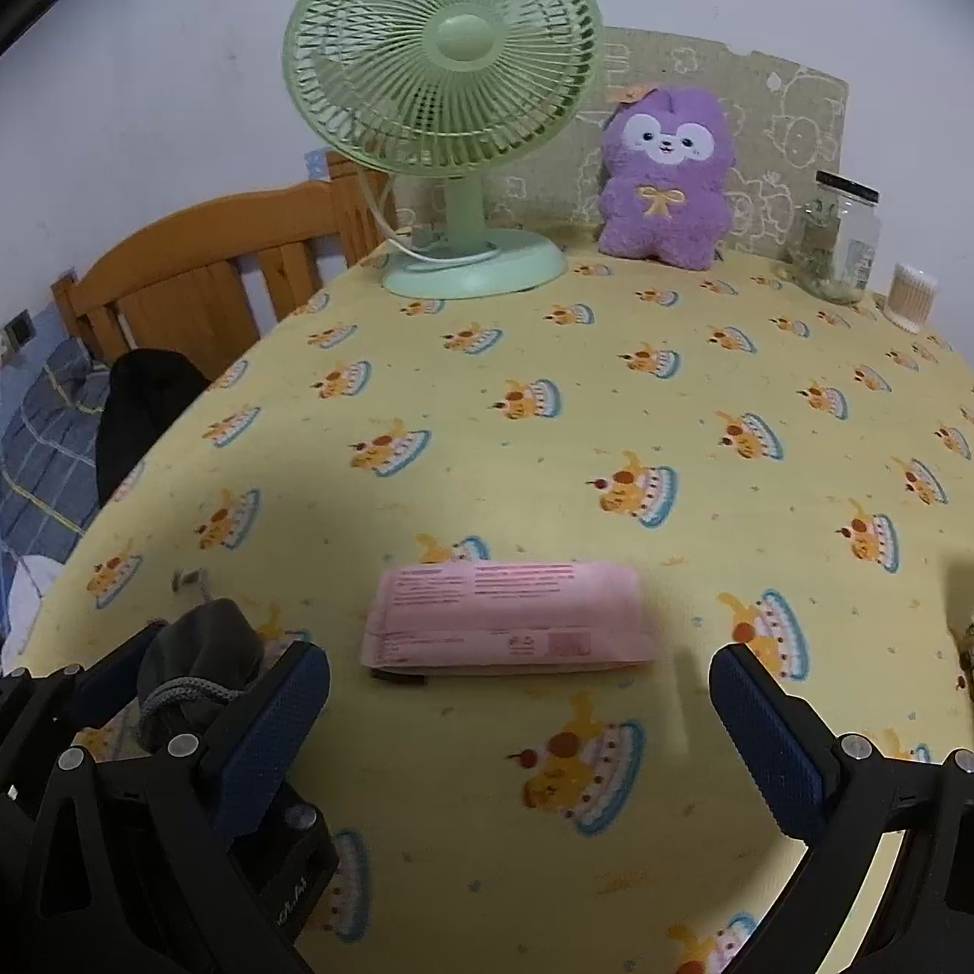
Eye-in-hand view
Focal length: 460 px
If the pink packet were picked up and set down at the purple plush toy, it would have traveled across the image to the right.
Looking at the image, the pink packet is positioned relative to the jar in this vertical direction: down.
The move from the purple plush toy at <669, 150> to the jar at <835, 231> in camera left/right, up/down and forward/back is 17.0 centimeters to the right, 6.9 centimeters down and 1.1 centimeters back.
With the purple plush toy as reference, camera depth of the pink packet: closer.
